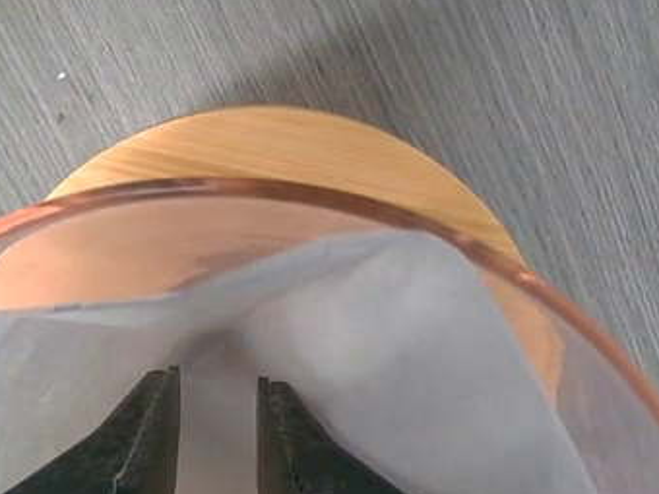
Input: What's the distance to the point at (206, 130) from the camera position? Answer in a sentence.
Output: The estimated depth of the point at (206, 130) from the camera is 0.143 m.
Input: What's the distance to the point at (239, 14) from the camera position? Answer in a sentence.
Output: The estimated depth of the point at (239, 14) from the camera is 0.271 m.
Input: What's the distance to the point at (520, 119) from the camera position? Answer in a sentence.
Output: The estimated depth of the point at (520, 119) from the camera is 0.287 m.
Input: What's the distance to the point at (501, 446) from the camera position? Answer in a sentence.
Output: The estimated depth of the point at (501, 446) from the camera is 0.130 m.
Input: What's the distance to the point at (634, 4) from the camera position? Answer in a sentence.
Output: The estimated depth of the point at (634, 4) from the camera is 0.280 m.
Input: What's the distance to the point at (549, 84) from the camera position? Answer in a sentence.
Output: The estimated depth of the point at (549, 84) from the camera is 0.285 m.
